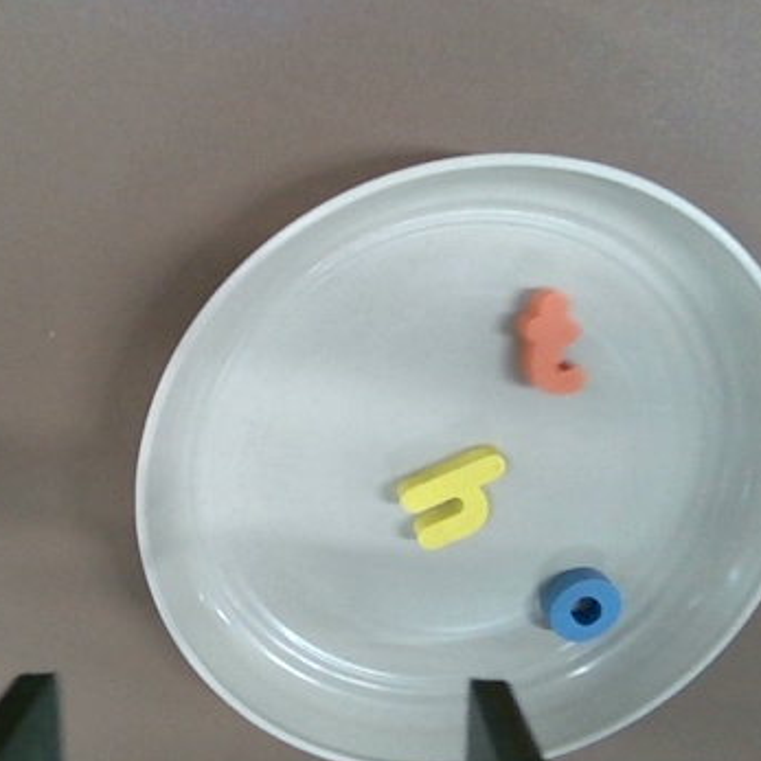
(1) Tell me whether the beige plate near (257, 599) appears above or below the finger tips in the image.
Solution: above
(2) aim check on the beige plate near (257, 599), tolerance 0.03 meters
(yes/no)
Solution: yes
